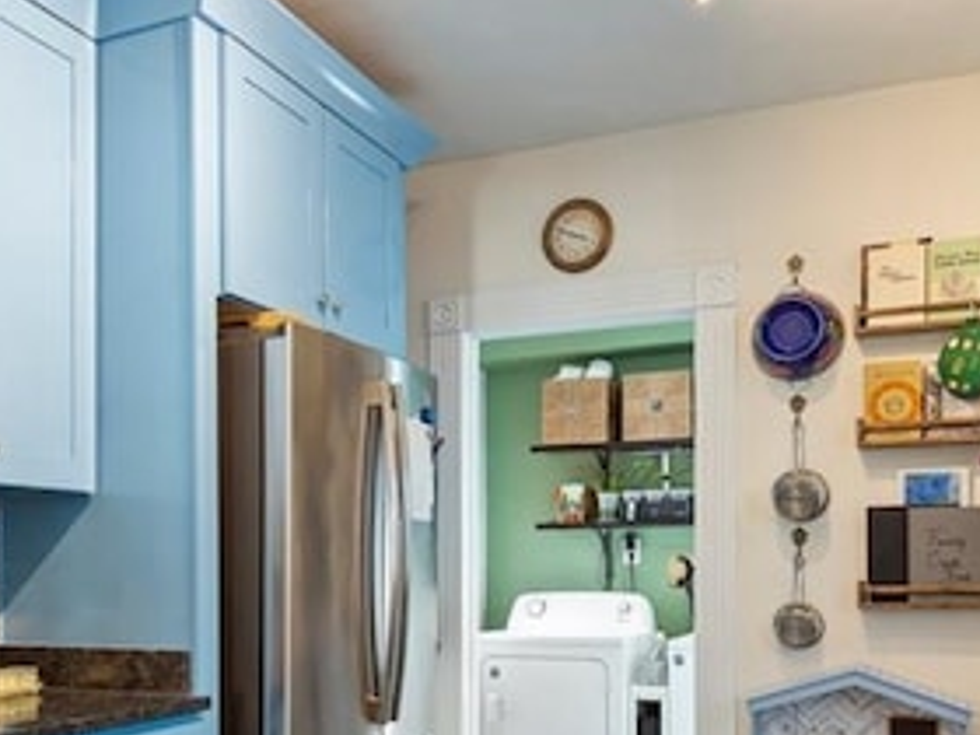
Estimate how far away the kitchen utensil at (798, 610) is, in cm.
356.1
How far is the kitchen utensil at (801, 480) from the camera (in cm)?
356.1
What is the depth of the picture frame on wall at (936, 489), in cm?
341.6
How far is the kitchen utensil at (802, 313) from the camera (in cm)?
356.1
